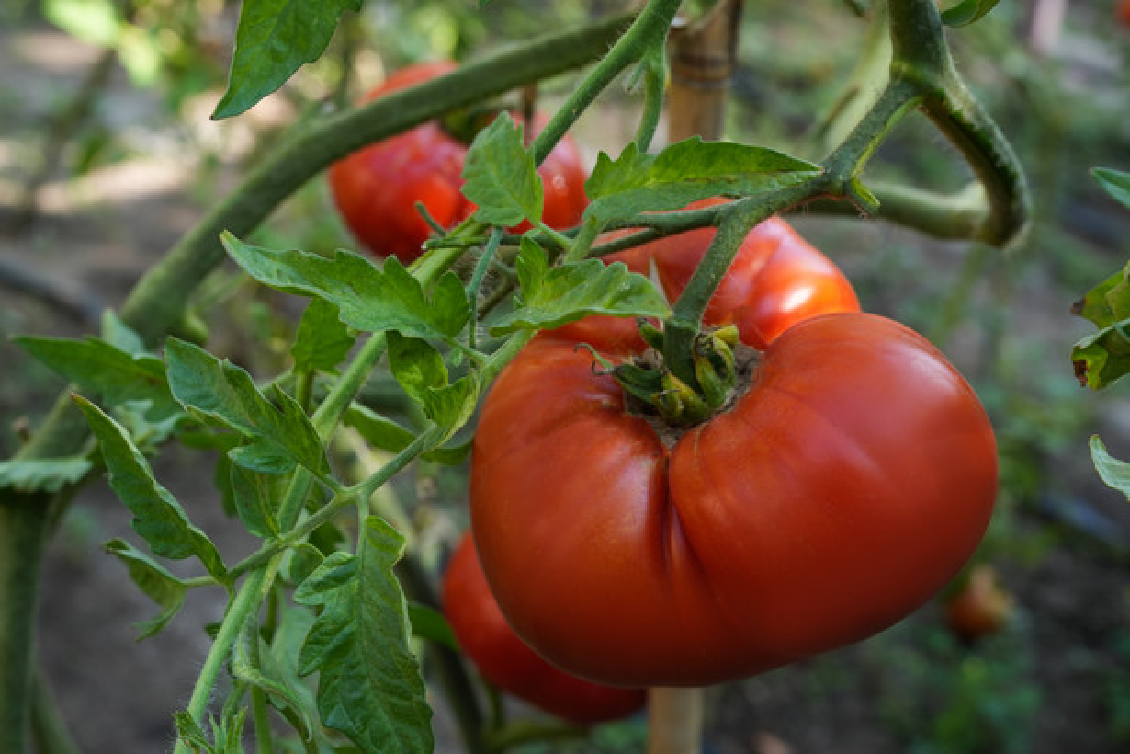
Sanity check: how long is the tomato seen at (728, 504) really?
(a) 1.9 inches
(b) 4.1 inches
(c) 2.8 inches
b
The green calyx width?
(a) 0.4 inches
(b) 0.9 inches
b
